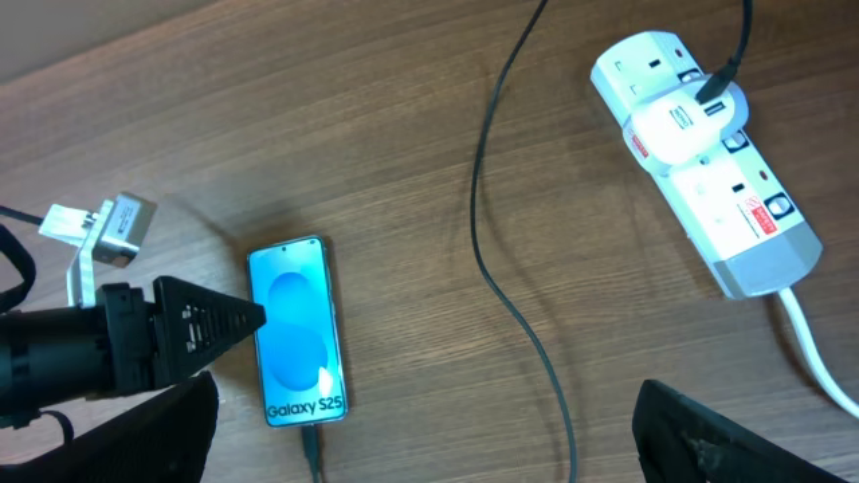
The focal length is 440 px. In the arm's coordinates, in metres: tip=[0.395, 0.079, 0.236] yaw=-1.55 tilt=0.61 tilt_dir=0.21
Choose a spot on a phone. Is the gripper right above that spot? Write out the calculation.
Phone: pixel (299, 362)
Spot straight below the gripper: (469, 340)
Error right in the picture ~ -0.133 m
Error up in the picture ~ -0.019 m
Picture right, in the arm's axes = (cos(yaw), sin(yaw)) = (cos(-1.55), sin(-1.55)) = (0.021, -1.000)
Picture up, in the arm's axes = (-sin(yaw), cos(yaw)) = (1.000, 0.021)
Move = error right * picture right + error up * picture up = -0.133 * (0.021, -1.000) + (-0.019) * (1.000, 0.021) = (-0.022, 0.133) m
Target = tip + move = (0.395, 0.079) + (-0.022, 0.133) = (0.373, 0.212) m
Distance to move = sqrt((-0.022)**2 + 0.133**2) = 0.135 m
Lined up (within 0.02 m)? 0.135 >= 0.02, so no
